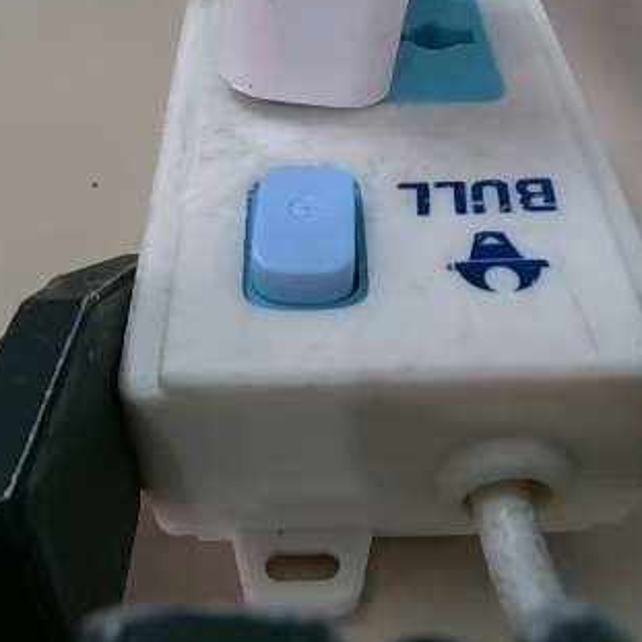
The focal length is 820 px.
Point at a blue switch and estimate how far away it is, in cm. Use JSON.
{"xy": [304, 205], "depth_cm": 8.5}
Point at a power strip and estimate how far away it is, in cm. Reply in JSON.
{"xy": [506, 345], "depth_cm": 7.7}
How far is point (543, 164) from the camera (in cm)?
9.5
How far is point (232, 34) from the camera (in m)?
0.100
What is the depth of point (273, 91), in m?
0.100
